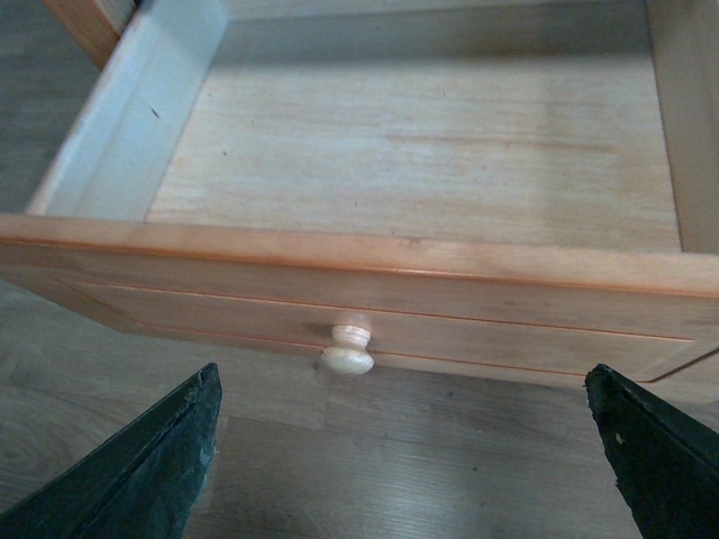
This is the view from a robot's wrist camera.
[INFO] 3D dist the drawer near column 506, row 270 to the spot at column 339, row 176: 7.2 inches
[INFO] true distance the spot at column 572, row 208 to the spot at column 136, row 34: 11.6 inches
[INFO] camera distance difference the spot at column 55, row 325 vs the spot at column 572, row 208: 15.8 inches
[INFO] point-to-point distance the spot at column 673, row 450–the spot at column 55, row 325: 30.6 inches
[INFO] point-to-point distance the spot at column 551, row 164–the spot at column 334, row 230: 5.5 inches
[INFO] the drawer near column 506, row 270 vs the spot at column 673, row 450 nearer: The spot at column 673, row 450
